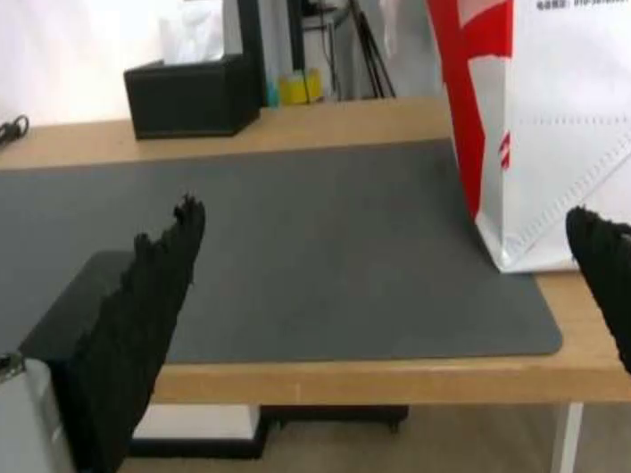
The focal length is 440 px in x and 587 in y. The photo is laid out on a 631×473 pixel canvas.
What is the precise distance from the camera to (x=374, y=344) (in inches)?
12.61

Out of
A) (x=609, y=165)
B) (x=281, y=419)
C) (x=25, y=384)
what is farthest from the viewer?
(x=281, y=419)

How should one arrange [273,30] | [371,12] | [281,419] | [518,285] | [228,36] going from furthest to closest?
[371,12] > [281,419] > [273,30] > [228,36] > [518,285]

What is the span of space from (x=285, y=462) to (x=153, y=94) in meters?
0.851

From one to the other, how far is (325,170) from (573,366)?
37.5 cm

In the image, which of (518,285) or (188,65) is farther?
(188,65)

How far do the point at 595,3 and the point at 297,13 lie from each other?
134.2 centimetres

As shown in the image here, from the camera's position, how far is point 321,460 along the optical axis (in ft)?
4.123

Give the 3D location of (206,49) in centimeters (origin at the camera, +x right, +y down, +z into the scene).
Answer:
(-19.9, -25.7, 81.0)

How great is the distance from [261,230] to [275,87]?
2.407 ft

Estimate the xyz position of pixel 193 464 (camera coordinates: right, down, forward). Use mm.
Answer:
(-354, 497, 1314)

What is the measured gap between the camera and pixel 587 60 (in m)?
0.294

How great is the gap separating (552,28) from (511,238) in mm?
123

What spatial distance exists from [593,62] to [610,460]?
113.7 centimetres

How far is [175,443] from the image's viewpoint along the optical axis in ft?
4.365

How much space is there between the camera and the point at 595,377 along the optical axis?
10.91 inches

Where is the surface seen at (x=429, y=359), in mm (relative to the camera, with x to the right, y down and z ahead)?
(80, 65, 303)

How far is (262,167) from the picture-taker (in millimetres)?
633

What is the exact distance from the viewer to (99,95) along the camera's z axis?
99.9 centimetres

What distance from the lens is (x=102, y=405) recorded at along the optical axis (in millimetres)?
82

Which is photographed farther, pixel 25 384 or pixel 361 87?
pixel 361 87

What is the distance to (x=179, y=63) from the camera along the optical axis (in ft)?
2.719

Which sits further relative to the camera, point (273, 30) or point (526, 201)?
point (273, 30)
